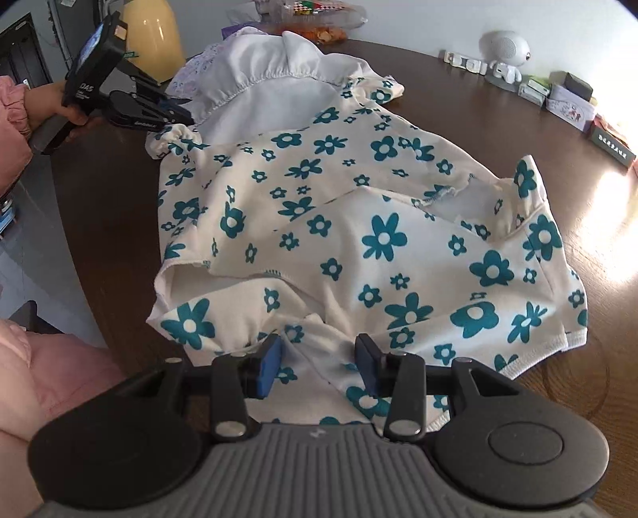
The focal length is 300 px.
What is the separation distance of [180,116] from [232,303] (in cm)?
29.2

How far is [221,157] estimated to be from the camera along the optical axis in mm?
262

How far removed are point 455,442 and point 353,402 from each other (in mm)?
91

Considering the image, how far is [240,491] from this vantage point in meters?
0.039

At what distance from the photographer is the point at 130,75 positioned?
0.246 meters

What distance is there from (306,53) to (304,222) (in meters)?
0.326

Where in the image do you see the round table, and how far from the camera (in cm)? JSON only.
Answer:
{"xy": [459, 104], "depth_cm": 36.7}

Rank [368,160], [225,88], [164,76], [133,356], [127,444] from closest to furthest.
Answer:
[127,444], [133,356], [368,160], [225,88], [164,76]

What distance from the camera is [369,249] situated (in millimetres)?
191

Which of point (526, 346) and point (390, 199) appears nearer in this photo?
point (526, 346)

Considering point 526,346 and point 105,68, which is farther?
point 105,68

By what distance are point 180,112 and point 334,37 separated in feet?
1.771

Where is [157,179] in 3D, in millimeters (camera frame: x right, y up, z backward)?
(-187, 106, -297)

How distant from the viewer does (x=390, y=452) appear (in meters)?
0.049

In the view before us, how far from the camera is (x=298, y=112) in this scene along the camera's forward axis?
12.61 inches

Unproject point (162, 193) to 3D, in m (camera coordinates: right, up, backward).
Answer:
(-0.151, 0.075, -0.252)

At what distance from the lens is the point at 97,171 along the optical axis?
0.336 meters

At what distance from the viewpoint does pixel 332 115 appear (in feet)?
0.969
